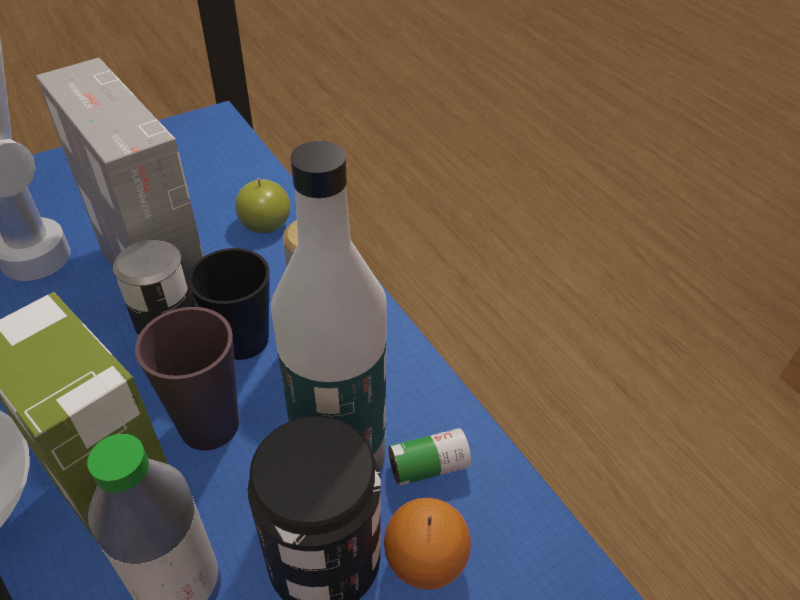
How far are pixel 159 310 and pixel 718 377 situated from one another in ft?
5.114

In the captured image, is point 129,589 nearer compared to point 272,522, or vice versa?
point 272,522

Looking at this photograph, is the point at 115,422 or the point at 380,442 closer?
the point at 115,422

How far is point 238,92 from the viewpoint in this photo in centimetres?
189.2

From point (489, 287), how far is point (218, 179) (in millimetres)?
1209

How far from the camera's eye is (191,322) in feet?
1.877

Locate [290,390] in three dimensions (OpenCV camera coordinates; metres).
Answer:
(-0.076, 0.063, 0.498)

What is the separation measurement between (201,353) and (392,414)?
0.173 metres

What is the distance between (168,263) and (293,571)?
25.9cm

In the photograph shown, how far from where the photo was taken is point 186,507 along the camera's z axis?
43.4 centimetres

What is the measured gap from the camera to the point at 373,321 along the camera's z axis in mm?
454

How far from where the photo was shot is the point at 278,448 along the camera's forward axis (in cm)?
45.3

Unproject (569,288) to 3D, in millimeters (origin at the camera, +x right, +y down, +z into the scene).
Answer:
(470, -32, 1980)

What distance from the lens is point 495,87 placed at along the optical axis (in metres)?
2.729

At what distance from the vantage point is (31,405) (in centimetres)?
41.6

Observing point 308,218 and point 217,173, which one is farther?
point 217,173

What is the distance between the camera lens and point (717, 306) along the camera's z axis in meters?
1.943

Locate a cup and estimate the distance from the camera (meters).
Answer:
(234,283), 0.673 meters
